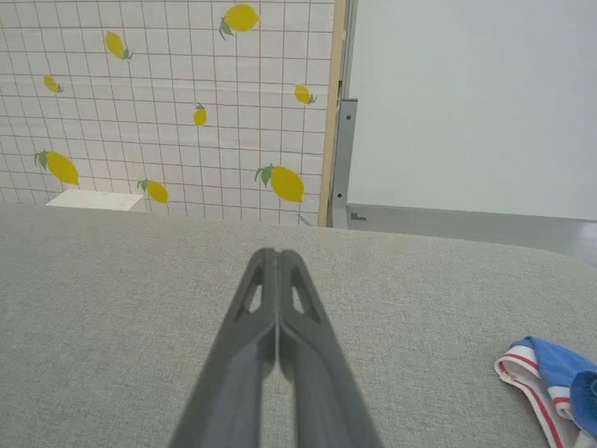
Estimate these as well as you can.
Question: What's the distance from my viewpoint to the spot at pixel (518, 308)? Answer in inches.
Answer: ~14.3 in

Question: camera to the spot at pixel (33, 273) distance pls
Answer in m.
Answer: ~0.356 m

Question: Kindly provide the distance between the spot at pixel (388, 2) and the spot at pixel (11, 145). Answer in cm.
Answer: ~101.0 cm

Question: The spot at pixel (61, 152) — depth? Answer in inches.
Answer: ~39.3 in

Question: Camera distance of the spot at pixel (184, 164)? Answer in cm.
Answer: ~98.4 cm

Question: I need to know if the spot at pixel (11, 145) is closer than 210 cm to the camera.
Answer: yep

